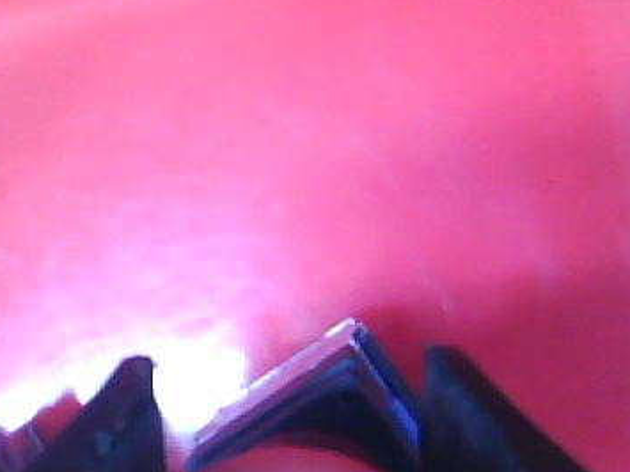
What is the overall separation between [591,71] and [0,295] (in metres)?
0.137

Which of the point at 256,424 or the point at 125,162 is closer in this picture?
the point at 256,424

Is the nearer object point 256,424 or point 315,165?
point 256,424

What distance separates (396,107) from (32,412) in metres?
0.102

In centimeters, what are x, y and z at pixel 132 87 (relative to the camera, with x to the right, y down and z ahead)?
(-4.1, -3.3, 19.4)

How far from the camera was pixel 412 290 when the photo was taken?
0.187 metres

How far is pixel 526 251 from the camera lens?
0.187 meters

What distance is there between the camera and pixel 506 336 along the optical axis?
0.185 m

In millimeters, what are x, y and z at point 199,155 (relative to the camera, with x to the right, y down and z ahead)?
(-26, -18, 192)

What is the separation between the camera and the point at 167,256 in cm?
19.0

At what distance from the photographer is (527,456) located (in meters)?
0.087

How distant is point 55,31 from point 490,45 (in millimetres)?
98

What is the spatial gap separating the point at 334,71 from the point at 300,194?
0.028 meters

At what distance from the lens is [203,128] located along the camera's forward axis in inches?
7.58

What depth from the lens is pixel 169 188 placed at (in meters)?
0.192

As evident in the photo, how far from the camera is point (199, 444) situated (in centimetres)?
15.7

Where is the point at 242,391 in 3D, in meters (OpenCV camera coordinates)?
(-0.015, 0.032, 0.185)

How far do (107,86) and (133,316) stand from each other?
0.052 m

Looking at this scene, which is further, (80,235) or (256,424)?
(80,235)

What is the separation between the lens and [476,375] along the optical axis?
0.107 metres
